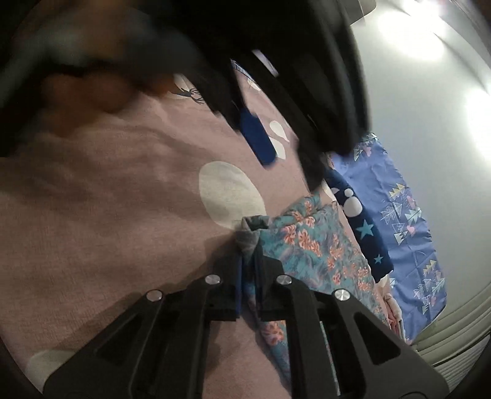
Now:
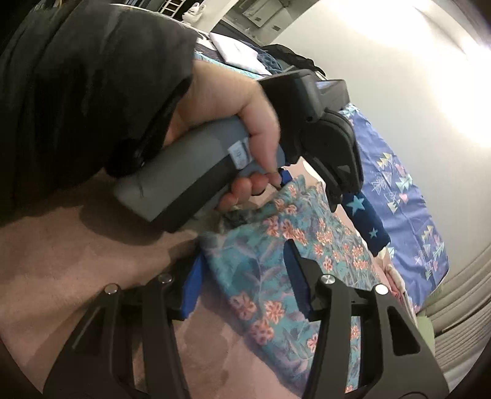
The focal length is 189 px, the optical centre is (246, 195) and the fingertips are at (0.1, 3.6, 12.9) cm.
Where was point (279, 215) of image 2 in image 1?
[297, 225]
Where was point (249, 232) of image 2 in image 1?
[267, 236]
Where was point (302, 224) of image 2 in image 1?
[319, 236]
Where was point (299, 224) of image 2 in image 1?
[316, 236]
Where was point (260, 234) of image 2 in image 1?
[277, 240]
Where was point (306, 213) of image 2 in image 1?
[322, 227]
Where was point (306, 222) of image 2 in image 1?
[322, 235]
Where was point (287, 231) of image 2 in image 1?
[303, 240]
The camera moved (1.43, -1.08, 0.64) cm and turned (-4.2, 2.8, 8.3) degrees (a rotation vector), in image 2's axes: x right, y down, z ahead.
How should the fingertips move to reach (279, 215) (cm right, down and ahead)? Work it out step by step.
In image 1: (297, 225)
Lens distortion: too large to triangulate
Depth by eye ≈ 15.1 cm
Right of the camera = (x - centre x) * depth / focal length = (279 - 246) * 15.1 / 189 = 2.6 cm
Down from the camera = (y - centre y) * depth / focal length = (215 - 195) * 15.1 / 189 = 1.6 cm
Offset = (right, down, depth) - fingertips = (2.6, 1.6, 15.1) - (0.1, 3.6, 12.9) = (2.5, -2.0, 2.2) cm
Would the fingertips close on that exact spot? no
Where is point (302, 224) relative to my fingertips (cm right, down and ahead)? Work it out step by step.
In image 1: (319, 236)
Lens distortion: too large to triangulate
Depth by eye ≈ 17.3 cm
Right of the camera ≈ 5.4 cm
Down from the camera ≈ 2.8 cm
Offset = (right, down, depth) - fingertips = (5.4, 2.8, 17.3) - (0.1, 3.6, 12.9) = (5.3, -0.8, 4.4) cm
Would the fingertips close on that exact spot? no
